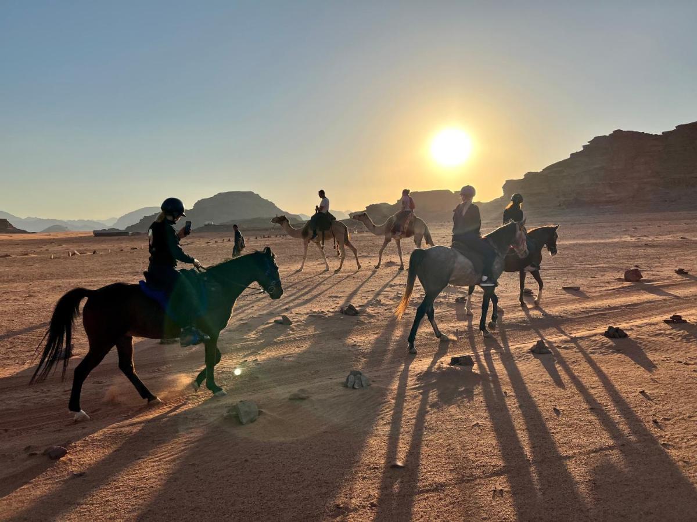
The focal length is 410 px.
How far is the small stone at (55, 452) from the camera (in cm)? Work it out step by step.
Opposite edges: (44, 453), (67, 451)
Physical span ≈ 26.2 cm
Apparent span = sqrt((67 - 44)^2 + (453 - 451)^2) = 23 px
Depth = focal length * physical span / apparent span = 410 * 26.2 / 23 = 467.0 cm
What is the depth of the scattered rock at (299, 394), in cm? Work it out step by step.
Opposite edges: (288, 397), (309, 396)
Physical span ≈ 31.1 cm
Apparent span = sqrt((309 - 288)^2 + (397 - 396)^2) = 21 px
Depth = focal length * physical span / apparent span = 410 * 31.1 / 21 = 607.2 cm
